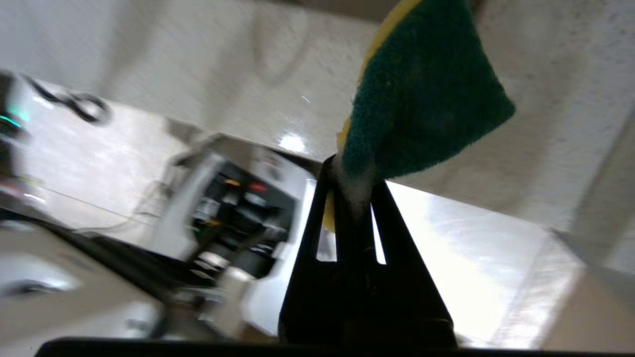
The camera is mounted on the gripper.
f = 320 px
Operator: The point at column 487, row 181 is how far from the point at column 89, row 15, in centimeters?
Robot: I get 32.8 centimeters.
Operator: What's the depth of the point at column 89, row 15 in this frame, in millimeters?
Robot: I'd estimate 249 millimeters.
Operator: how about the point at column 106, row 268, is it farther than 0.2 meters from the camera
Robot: yep
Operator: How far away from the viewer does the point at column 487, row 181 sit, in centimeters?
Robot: Looks like 22.4 centimeters.
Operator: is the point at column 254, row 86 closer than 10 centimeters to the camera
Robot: nope
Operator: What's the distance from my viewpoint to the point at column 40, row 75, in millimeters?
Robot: Roughly 278 millimeters.
